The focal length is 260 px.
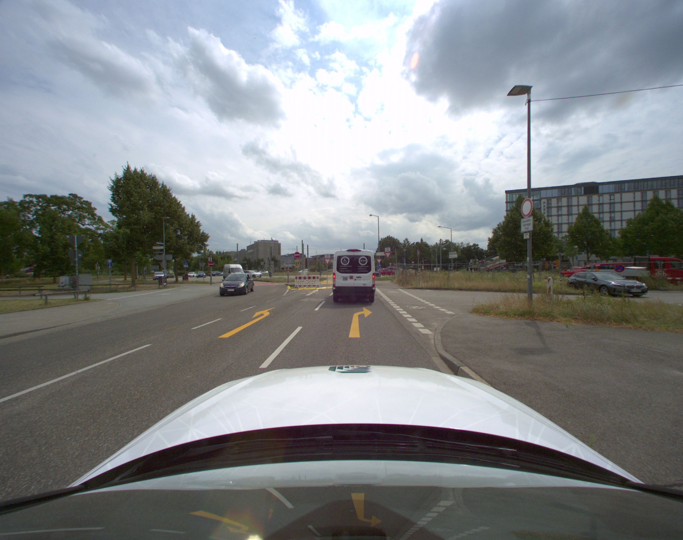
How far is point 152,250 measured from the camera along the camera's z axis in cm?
2775

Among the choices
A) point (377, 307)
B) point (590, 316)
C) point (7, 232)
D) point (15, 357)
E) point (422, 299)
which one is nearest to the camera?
point (15, 357)

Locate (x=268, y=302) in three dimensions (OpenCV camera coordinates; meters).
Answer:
(-3.92, 1.69, 12.96)

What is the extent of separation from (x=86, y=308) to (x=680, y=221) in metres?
70.2

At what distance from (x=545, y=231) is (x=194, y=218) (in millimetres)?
57936

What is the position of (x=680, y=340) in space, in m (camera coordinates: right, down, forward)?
(6.37, 1.36, 4.87)

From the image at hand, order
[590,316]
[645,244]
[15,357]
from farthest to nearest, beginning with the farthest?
[645,244], [590,316], [15,357]

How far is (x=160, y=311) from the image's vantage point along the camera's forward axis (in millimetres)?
11006

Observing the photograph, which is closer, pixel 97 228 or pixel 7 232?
pixel 7 232

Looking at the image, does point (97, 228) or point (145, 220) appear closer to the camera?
point (145, 220)

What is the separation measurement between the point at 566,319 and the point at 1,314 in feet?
64.3

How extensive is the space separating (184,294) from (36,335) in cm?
1210

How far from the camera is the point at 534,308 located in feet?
25.4

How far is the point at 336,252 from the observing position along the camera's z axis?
11515 millimetres

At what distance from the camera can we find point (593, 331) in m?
5.61

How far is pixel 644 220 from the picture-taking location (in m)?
43.0

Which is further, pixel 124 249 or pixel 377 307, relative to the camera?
pixel 124 249

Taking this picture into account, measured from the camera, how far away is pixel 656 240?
136 feet

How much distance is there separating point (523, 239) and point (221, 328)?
49926 millimetres

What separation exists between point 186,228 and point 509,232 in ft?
175

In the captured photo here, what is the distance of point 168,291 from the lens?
21983 millimetres

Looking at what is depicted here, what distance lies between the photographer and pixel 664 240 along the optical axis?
1561 inches

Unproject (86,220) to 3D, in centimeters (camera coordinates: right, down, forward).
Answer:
(-4534, -818, 4453)
